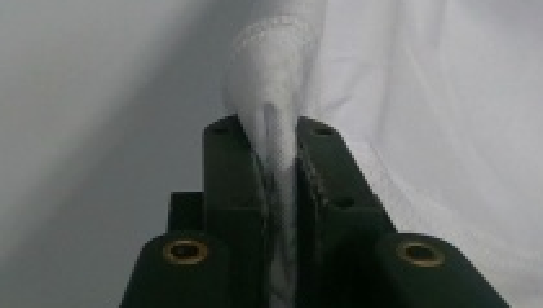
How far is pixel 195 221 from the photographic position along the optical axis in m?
0.09

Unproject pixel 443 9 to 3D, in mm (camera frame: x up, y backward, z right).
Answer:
(58, -229, 68)

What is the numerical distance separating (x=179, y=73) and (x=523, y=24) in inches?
5.75

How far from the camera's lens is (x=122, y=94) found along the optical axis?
0.17 m

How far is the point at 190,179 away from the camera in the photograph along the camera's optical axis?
0.541 ft

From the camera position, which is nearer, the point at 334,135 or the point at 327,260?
the point at 327,260

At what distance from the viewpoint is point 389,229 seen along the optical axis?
3.16 inches

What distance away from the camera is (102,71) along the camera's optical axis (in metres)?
0.17

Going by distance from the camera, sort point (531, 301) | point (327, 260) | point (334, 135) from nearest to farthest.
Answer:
point (327, 260)
point (334, 135)
point (531, 301)

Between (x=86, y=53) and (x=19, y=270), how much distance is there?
2.87 inches

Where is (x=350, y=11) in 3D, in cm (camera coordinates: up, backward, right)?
(4.8, -18.8, 2.6)

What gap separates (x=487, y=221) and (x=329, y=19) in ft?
0.27

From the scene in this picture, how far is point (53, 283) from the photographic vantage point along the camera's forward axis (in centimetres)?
14.1

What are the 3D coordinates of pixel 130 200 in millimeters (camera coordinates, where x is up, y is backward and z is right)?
(-13, -157, -40)

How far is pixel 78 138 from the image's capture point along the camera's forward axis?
0.531 feet

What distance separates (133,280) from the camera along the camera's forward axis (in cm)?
6.7

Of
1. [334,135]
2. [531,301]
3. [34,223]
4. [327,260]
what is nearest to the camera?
[327,260]

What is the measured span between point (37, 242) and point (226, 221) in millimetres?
87

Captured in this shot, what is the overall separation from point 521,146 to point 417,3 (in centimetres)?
6.5

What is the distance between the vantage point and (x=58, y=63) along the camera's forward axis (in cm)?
17.2

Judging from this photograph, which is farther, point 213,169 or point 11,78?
point 11,78

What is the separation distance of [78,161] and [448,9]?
0.16m

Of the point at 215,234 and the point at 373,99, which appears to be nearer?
the point at 215,234
